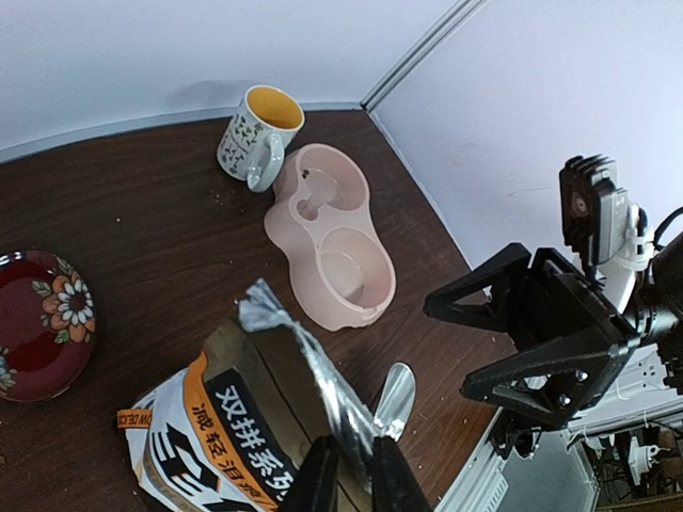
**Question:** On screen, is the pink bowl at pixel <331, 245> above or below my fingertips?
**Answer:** above

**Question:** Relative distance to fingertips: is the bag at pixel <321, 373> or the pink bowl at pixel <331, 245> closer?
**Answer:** the bag

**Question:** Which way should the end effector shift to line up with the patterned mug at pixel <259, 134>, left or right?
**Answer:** left

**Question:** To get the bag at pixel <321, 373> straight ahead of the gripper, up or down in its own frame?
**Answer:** up

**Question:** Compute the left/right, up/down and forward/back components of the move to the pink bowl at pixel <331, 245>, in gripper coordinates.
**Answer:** 1.4 inches left, 4.1 inches down, 17.0 inches forward

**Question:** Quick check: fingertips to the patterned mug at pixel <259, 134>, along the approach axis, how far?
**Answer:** 15.3 inches

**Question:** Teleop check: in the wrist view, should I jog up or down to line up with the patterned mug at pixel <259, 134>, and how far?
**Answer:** 2.5 inches up

